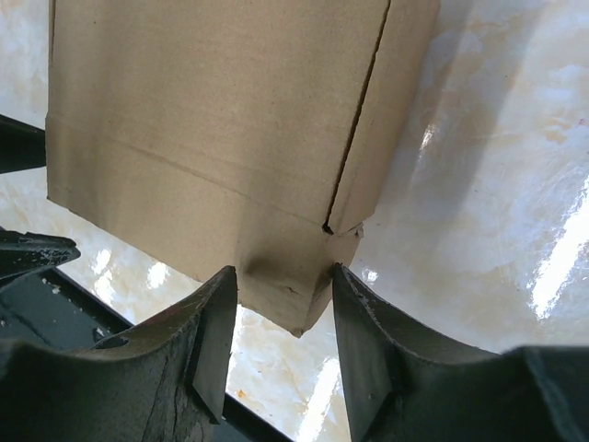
1. gripper to the cardboard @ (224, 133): go left or go right?
left
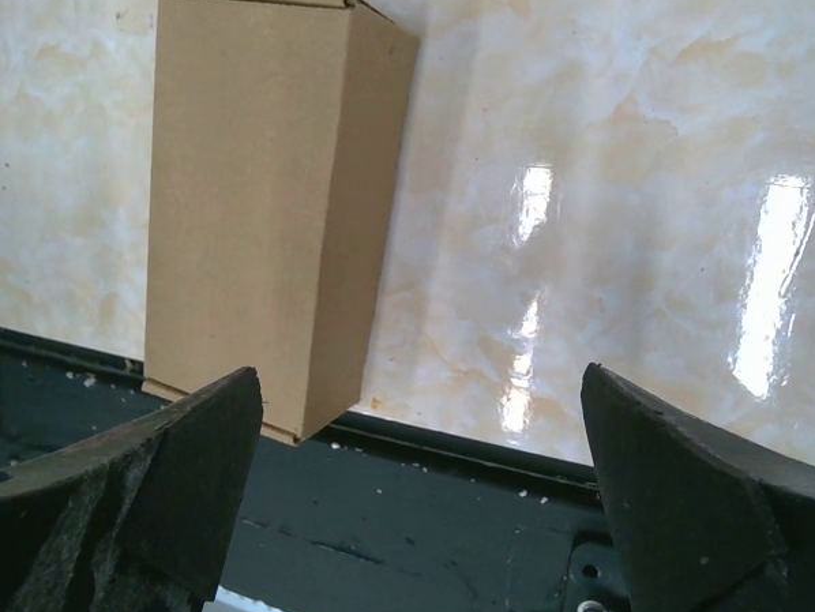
2. gripper to the cardboard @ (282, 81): go left or go right?
left
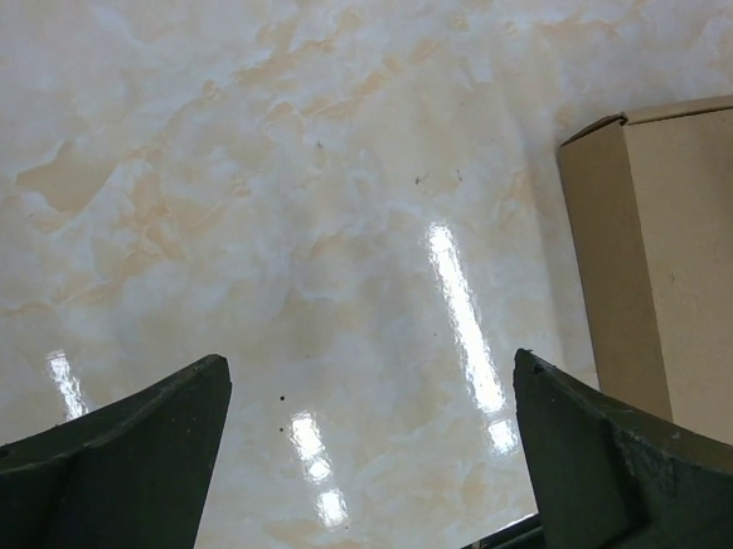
3. gripper to the box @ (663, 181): go left or go right?
right
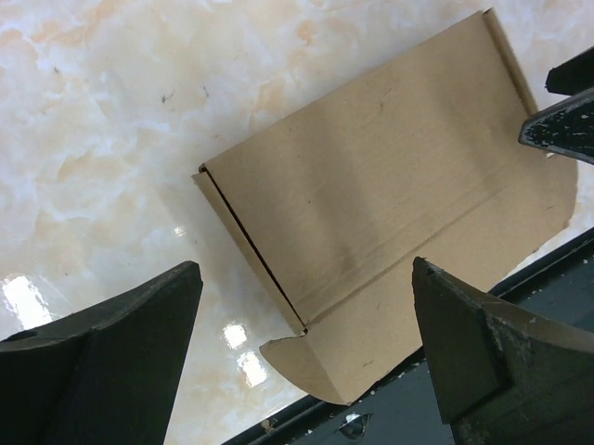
4. gripper to the cardboard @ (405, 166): go left or go right?
right
